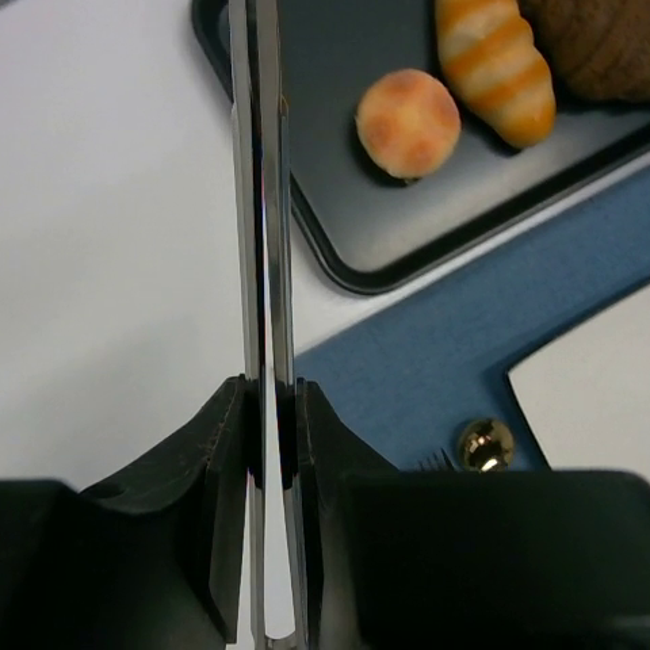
**How far off is the bread at (x=406, y=118) from whoever took this picture? (in centimeters) Round it.**
32cm.

**How wide should I open the fingers to get around the bread at (x=406, y=118)? (in centimeters) Round it.**
6cm.

